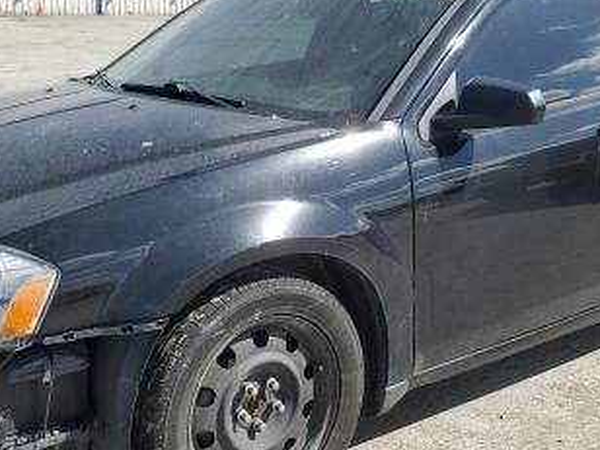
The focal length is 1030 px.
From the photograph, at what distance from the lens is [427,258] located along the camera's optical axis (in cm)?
329

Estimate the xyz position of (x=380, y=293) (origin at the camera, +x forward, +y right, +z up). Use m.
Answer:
(3.17, 0.25, -0.21)

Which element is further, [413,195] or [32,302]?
[413,195]

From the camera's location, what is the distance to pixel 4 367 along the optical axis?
101 inches

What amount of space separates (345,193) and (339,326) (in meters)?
0.40

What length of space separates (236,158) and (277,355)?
0.59 m

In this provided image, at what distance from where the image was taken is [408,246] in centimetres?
323

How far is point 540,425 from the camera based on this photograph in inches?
150

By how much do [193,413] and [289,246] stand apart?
0.54 meters

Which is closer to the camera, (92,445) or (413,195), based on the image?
(92,445)

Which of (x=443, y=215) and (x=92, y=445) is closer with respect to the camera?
(x=92, y=445)

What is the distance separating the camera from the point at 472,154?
3.38 metres

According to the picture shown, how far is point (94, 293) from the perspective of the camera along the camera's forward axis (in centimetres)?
263

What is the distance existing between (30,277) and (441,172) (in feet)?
4.49

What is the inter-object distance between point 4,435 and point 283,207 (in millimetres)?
966

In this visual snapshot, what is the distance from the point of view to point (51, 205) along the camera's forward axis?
107 inches

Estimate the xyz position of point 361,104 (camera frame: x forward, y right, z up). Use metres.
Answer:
(3.33, 0.20, 0.39)

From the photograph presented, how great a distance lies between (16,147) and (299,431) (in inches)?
48.8

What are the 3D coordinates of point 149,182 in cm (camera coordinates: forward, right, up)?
(284, -42, 12)

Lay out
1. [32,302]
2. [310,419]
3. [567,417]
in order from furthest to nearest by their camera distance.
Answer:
[567,417]
[310,419]
[32,302]

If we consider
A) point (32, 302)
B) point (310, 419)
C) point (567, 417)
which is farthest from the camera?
point (567, 417)

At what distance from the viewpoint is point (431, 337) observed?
3.39 metres

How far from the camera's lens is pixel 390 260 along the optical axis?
3178 mm
